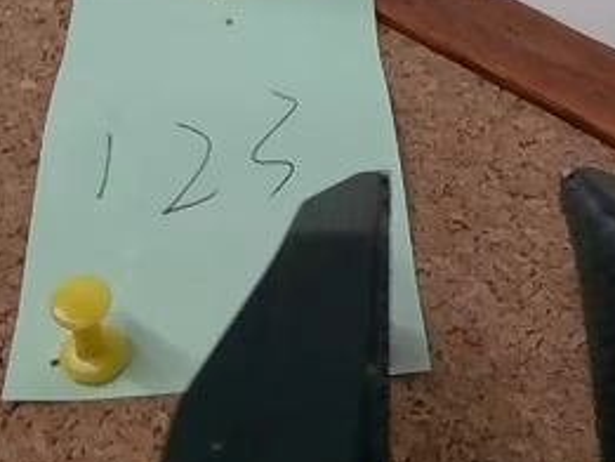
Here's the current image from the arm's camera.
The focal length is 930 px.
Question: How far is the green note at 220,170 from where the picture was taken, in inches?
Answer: approximately 5.1 in

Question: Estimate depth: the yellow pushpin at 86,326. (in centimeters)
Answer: approximately 10.6 cm

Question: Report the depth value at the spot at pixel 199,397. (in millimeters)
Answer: approximately 68 mm

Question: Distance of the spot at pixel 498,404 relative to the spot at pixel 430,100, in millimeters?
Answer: approximately 50 mm

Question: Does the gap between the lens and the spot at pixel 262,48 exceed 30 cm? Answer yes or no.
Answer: no

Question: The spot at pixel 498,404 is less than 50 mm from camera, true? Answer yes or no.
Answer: no

